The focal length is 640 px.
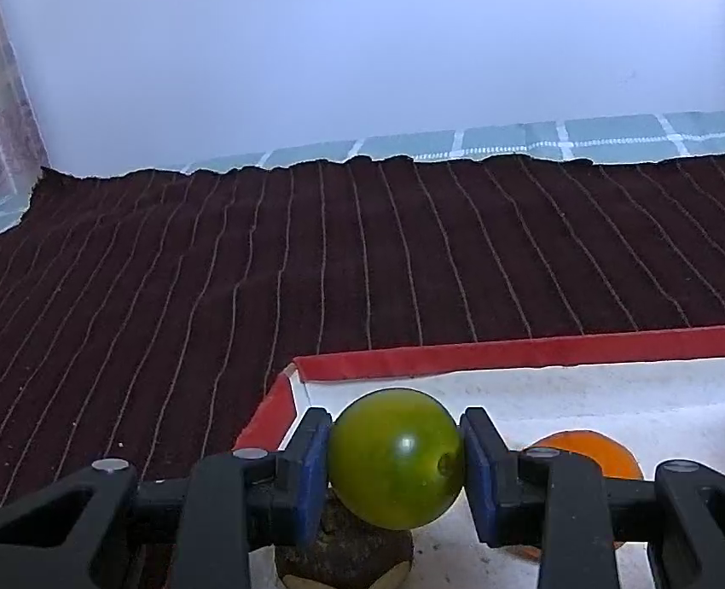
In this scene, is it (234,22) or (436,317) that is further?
(234,22)

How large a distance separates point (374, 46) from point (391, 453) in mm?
742

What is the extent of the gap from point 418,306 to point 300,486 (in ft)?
0.717

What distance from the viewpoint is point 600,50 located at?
2.282ft

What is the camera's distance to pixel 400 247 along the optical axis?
0.379m

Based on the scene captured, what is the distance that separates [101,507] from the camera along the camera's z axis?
3.24 inches

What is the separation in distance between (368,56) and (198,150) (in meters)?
0.317

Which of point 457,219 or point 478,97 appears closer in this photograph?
point 457,219

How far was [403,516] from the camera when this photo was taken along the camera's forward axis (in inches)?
5.20

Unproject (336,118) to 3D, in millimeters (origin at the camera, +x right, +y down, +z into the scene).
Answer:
(-37, -241, 856)

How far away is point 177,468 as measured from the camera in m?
0.251

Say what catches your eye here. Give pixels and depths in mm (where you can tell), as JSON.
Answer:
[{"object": "orange", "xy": [585, 449]}, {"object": "red-rimmed white tray", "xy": [658, 342], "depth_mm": 211}, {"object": "dark brown fruit", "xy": [346, 560], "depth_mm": 174}, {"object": "round green fruit", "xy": [397, 457], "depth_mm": 130}]

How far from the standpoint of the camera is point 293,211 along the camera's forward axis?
0.449 m

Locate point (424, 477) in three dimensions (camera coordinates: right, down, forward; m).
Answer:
(0.013, 0.038, 0.129)

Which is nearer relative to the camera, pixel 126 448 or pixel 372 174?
pixel 126 448

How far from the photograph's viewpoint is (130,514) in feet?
0.295

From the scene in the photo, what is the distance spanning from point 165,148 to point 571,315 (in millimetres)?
828

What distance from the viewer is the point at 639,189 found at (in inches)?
15.13
